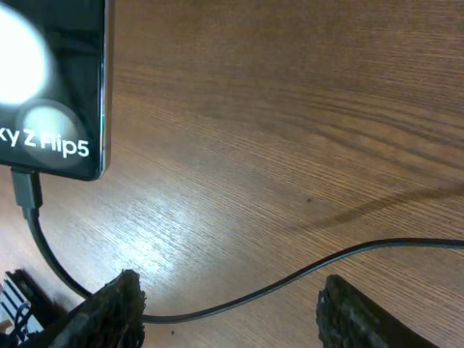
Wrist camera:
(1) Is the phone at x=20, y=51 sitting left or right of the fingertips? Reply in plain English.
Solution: Relative to the gripper, the phone at x=20, y=51 is on the left.
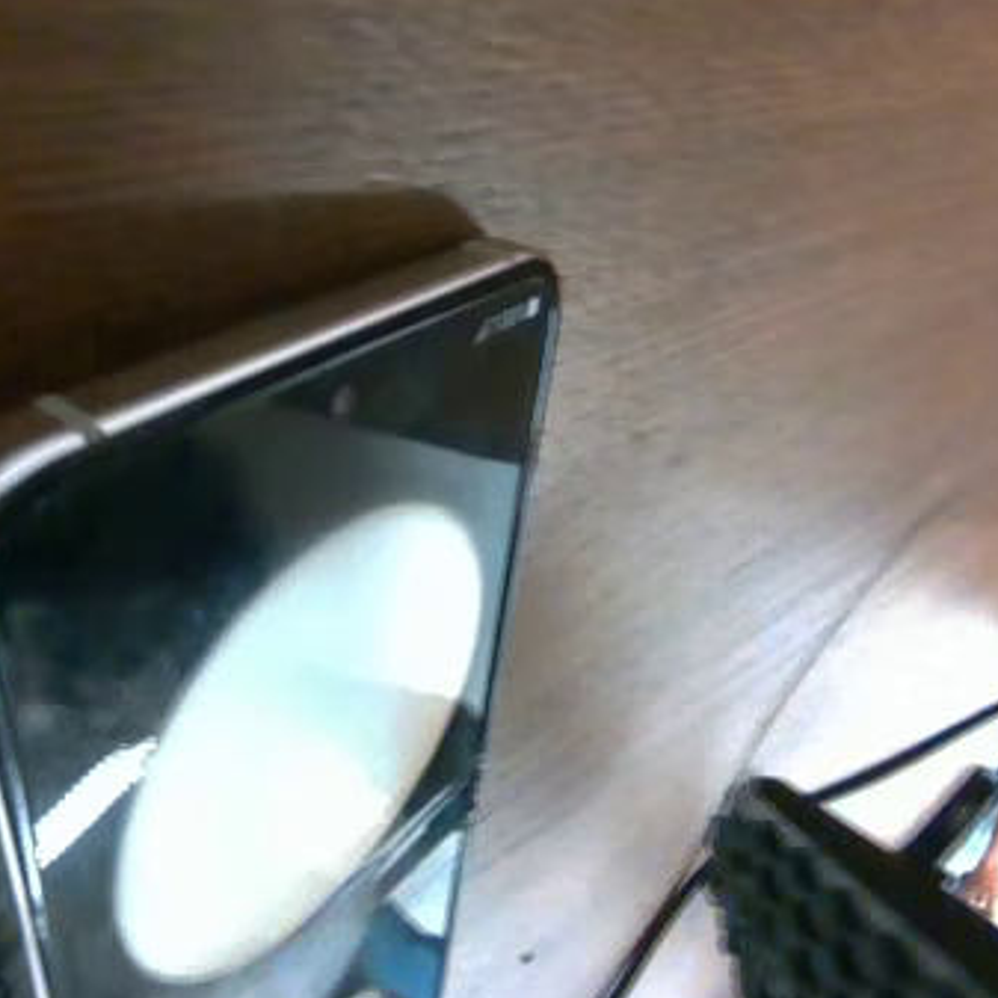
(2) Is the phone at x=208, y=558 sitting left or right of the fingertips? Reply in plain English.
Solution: Relative to the gripper, the phone at x=208, y=558 is on the left.
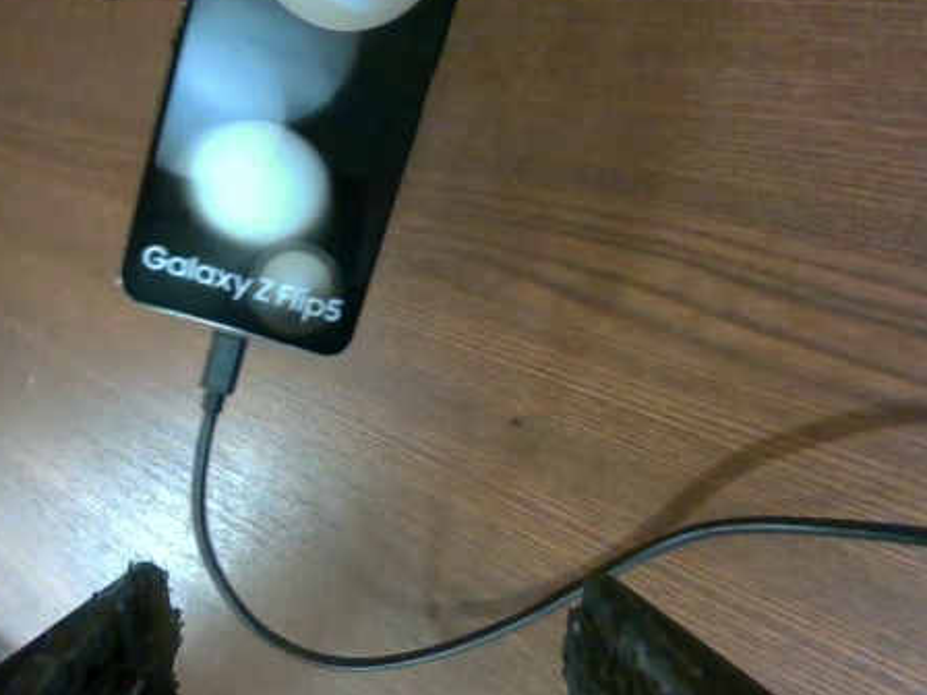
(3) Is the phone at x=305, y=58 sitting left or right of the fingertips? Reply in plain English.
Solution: Relative to the gripper, the phone at x=305, y=58 is on the left.
